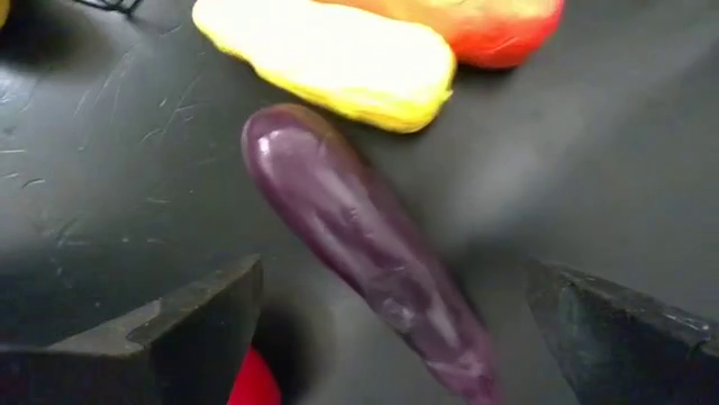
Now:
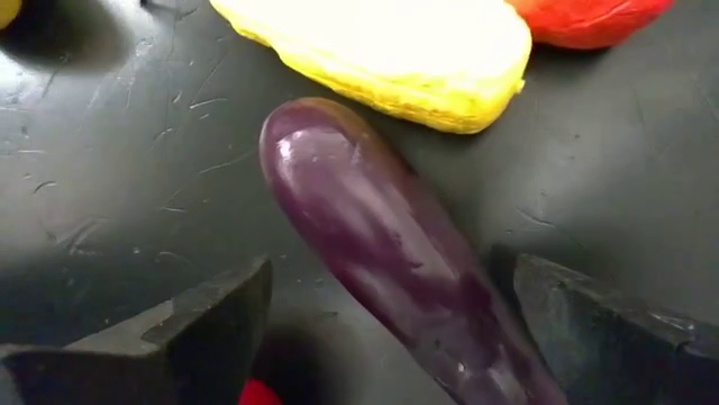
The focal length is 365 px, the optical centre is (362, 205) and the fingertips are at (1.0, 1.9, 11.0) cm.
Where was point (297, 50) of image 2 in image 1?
[270, 65]
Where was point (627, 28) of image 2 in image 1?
[523, 54]
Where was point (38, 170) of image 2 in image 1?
[25, 168]
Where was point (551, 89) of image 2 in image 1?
[475, 98]
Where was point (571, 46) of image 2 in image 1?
[486, 66]
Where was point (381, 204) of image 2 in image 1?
[346, 190]
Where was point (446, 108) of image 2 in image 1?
[392, 112]
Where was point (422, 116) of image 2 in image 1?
[374, 119]
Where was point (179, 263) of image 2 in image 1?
[167, 249]
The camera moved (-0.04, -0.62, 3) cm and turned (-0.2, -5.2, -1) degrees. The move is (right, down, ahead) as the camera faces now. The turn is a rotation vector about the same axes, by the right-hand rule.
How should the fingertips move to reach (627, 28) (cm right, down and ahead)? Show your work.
Match in image 1: (523, 54)
Lens distortion: small
Corrected for the turn = (523, 54) rotated by (0.2, 5.2, 1) degrees = (567, 49)
Shift in x = 567 - 627 = -60 px
Pixels from centre = 567 - 362 = 205 px
Depth = (focal length × move right - pixels from centre × move ahead) / shift = (365 × (-0.04) - 205 × 3) / (-60) = (-14.6 - 615) / (-60) = -629.6 / (-60) = 10.5 cm
Right of the camera = (x - centre x) × depth / focal length = (627 - 362) × 10.5 / 365 = 7.6 cm
Down from the camera = (y - centre y) × depth / focal length = (28 - 205) × 10.5 / 365 = -5.1 cm
Offset = (right, down, depth) - fingertips = (7.6, -5.1, 10.5) - (1.0, 1.9, 11.0) = (6.6, -7.0, -0.5) cm
Between the fingers? no
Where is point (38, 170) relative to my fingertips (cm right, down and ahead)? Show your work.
Match in image 1: (25, 168)
Lens distortion: small
Corrected for the turn = (25, 168) rotated by (0.2, 5.2, 1) degrees = (82, 164)
Shift in x = 82 - 38 = 44 px
Pixels from centre = 82 - 362 = -280 px
Depth = (focal length × move right - pixels from centre × move ahead) / shift = (365 × (-0.04) - (-280) × 3) / 44 = (-14.6 - (-840)) / 44 = 825.4 / 44 = 18.8 cm
Right of the camera ≈ -16.9 cm
Down from the camera ≈ -1.9 cm
Offset = (right, down, depth) - fingertips = (-16.9, -1.9, 18.8) - (1.0, 1.9, 11.0) = (-17.9, -3.8, 7.8) cm
Between the fingers? no
